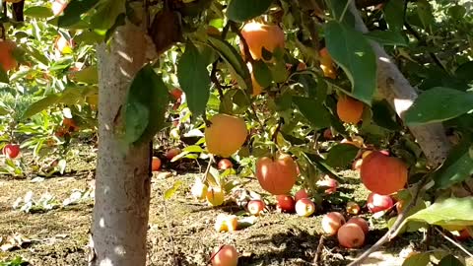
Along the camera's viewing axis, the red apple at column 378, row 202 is 309 centimeters out.
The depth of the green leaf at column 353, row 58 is 101 centimeters.
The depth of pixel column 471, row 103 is 103 centimeters.
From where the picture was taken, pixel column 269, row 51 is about 145 centimeters away.
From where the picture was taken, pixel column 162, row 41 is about 124 centimeters away.
